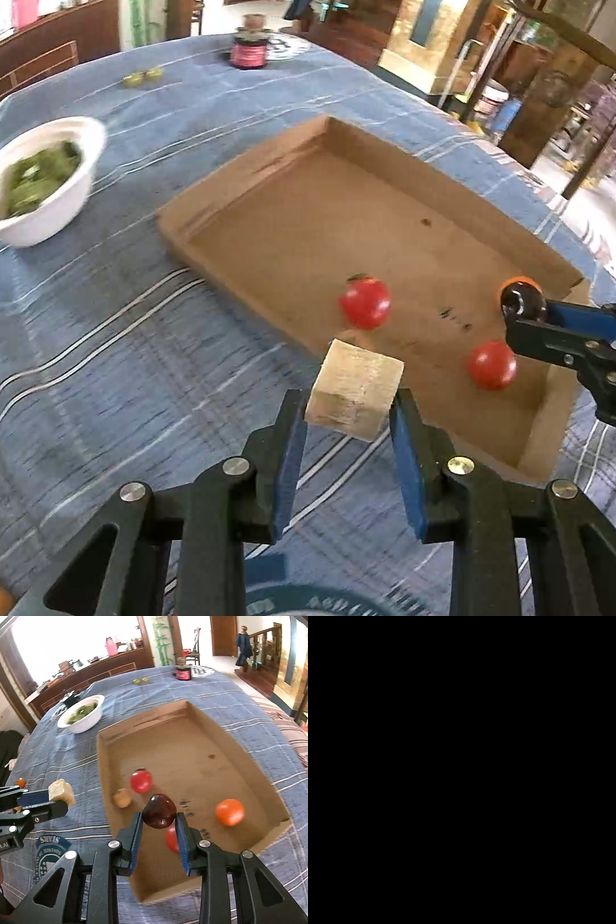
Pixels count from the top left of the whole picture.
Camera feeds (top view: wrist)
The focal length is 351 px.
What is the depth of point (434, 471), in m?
0.074
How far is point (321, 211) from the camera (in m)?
0.284
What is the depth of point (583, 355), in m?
0.128
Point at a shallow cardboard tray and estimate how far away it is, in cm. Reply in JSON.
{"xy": [245, 170], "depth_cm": 26.1}
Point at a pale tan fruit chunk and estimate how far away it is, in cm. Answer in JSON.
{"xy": [355, 394], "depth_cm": 11.1}
